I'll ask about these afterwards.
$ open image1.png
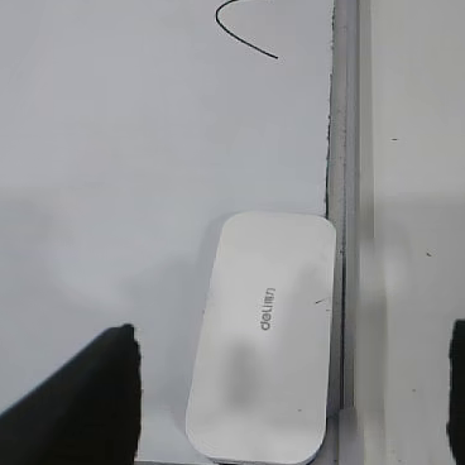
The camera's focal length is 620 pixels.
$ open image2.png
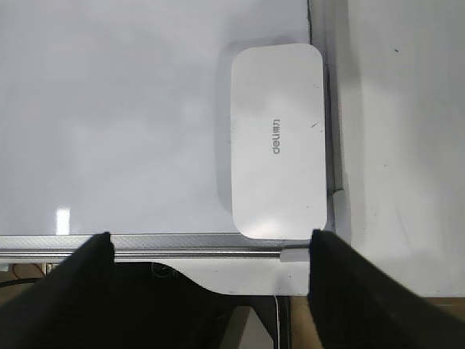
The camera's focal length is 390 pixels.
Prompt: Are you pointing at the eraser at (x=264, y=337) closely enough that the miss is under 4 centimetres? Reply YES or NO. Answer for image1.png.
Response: NO

